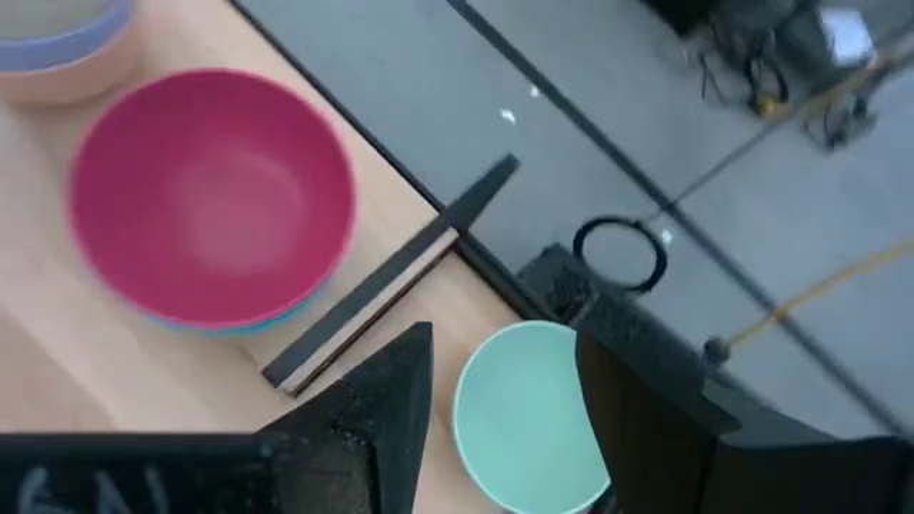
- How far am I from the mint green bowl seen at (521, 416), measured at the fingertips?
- About 32.1 centimetres.
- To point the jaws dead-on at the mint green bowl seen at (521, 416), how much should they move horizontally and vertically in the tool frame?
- Right by 4.4 centimetres, down by 21.5 centimetres.
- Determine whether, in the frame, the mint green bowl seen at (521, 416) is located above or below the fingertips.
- Below.
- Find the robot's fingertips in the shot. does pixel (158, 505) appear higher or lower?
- Lower.
